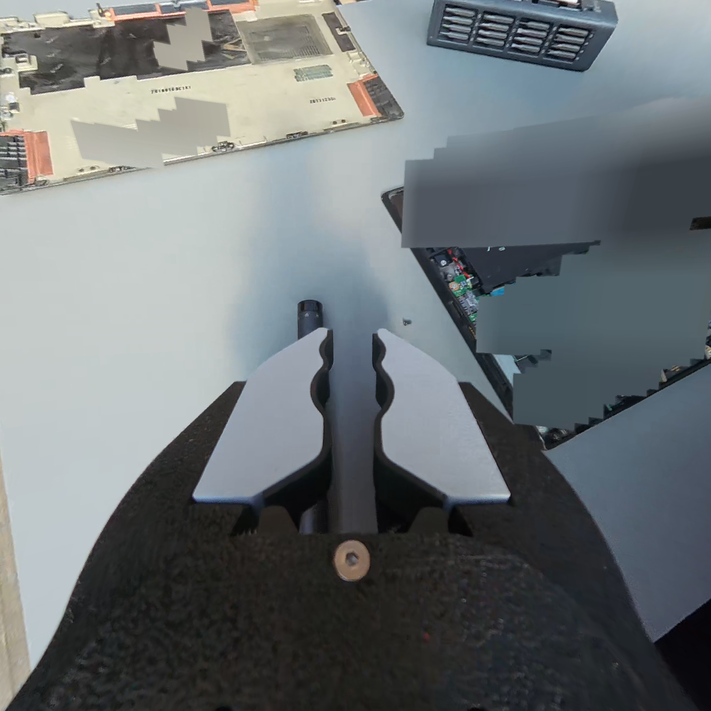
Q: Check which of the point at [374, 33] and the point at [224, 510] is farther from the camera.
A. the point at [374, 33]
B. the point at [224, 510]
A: A. the point at [374, 33]
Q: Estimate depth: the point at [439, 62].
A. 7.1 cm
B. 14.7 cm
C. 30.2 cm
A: C. 30.2 cm
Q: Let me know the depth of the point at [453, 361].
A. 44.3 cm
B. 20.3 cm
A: B. 20.3 cm
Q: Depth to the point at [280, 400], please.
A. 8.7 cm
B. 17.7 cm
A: A. 8.7 cm
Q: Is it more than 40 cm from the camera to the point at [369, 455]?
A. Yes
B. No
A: B. No
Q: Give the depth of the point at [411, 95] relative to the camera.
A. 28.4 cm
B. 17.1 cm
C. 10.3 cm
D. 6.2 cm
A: A. 28.4 cm
